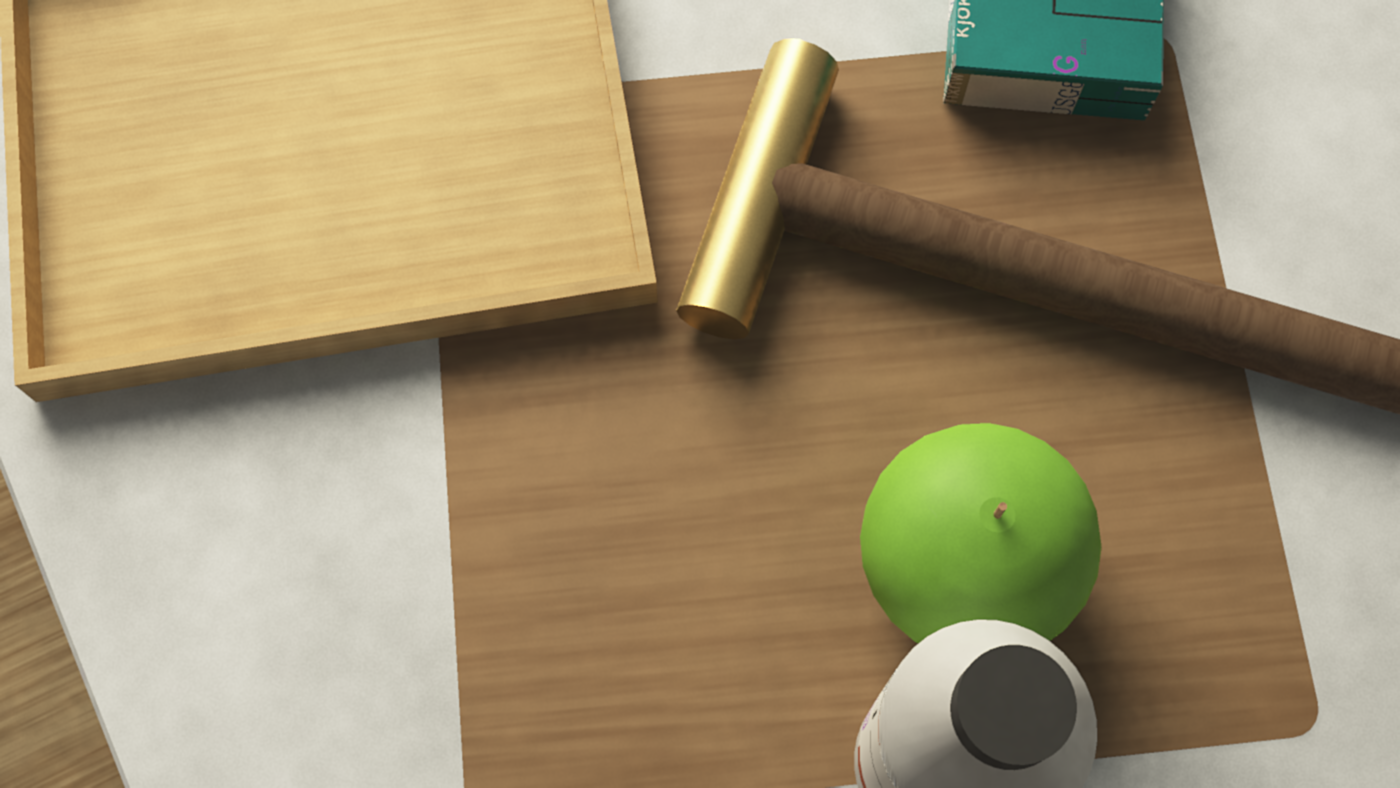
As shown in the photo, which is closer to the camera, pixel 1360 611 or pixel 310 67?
pixel 1360 611

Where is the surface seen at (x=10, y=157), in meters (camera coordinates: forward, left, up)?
(0.601, 0.250, 0.086)

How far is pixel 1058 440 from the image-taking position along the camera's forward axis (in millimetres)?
584

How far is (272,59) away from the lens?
2.071 feet

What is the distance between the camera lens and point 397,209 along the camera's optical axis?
61.1 centimetres

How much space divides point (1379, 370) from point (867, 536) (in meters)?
0.19

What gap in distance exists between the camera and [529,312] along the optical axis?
23.24 inches

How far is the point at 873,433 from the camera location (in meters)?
0.58

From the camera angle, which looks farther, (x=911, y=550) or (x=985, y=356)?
(x=985, y=356)

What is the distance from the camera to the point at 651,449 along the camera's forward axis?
584 millimetres

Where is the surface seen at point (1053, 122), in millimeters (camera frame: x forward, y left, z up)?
(624, -133, 102)

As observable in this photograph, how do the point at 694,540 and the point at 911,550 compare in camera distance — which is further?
the point at 694,540

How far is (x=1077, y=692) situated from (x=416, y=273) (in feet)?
0.93

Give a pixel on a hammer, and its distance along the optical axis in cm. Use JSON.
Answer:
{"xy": [986, 255], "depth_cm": 58.1}

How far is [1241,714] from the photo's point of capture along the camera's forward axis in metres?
0.55

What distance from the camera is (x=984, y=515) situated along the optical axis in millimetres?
503

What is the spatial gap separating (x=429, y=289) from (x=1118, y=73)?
26.1 centimetres

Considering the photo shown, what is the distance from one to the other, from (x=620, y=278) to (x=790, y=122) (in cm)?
8.4
